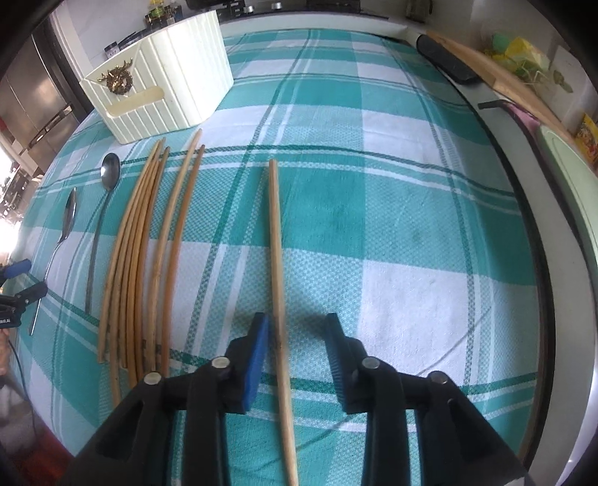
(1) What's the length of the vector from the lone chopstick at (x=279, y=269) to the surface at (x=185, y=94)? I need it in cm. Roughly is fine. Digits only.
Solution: 20
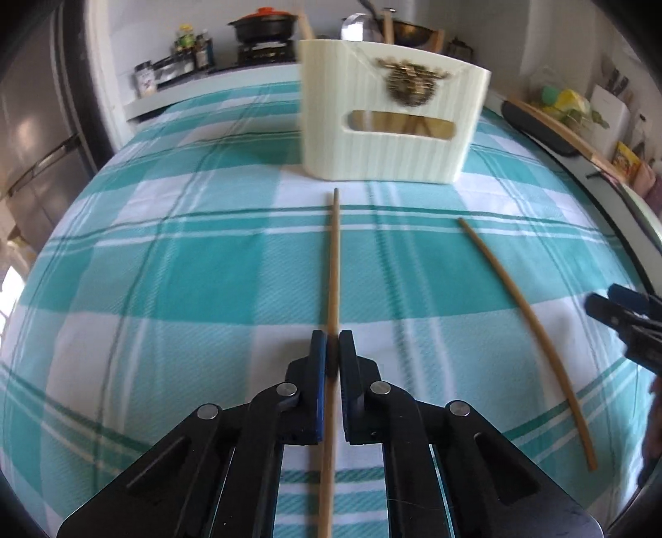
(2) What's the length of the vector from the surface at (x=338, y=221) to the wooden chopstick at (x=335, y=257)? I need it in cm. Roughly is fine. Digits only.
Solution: 3
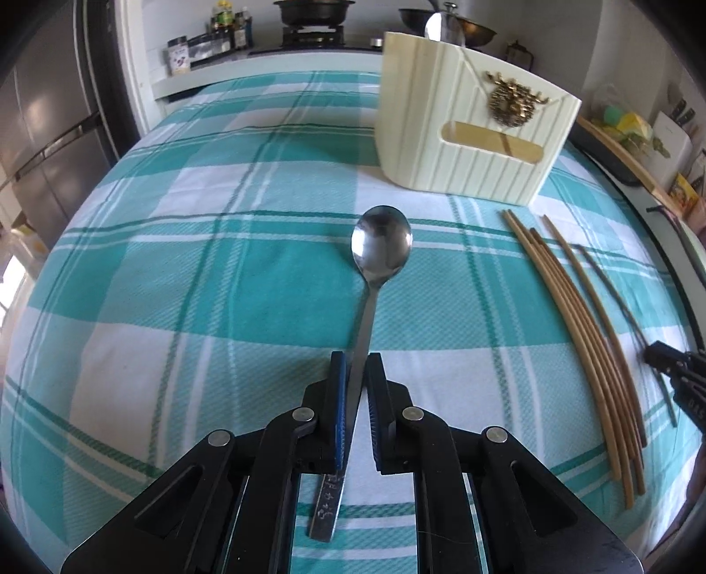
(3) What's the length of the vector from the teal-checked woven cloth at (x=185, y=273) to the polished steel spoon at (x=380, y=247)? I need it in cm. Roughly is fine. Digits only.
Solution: 12
